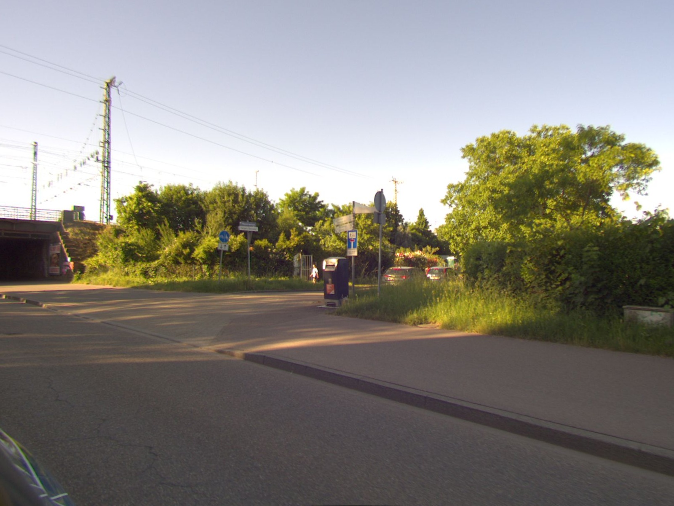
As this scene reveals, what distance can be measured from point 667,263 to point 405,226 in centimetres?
7196

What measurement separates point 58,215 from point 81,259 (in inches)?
266

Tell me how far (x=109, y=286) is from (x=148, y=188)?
15087 millimetres

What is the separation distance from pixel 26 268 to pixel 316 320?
51560mm

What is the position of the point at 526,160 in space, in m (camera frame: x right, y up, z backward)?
(16.04, 7.58, -34.76)

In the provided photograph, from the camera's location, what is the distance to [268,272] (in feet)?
102

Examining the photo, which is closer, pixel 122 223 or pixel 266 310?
pixel 266 310

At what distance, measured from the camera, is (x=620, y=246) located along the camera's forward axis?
26.0ft

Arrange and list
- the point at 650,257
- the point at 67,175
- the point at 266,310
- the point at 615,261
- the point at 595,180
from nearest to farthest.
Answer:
1. the point at 650,257
2. the point at 615,261
3. the point at 595,180
4. the point at 266,310
5. the point at 67,175

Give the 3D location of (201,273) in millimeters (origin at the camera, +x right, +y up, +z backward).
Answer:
(-9661, -1456, -30717)

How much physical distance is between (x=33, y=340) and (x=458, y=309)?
9.28 meters

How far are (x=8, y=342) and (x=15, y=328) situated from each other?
8.54ft

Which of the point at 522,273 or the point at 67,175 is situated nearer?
the point at 522,273

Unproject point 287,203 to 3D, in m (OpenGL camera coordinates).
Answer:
(-6.76, 6.64, -58.89)

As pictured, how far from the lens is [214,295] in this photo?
20084mm

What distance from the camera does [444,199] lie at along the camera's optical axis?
3986 cm

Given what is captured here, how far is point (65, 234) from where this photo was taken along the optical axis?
1630 inches

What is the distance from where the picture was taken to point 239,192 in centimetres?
4458

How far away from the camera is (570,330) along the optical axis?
7.58m

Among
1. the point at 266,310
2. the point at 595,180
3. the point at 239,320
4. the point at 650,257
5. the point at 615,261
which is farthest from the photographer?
the point at 266,310

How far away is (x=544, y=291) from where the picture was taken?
9.22m

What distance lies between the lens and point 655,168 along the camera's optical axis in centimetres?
969
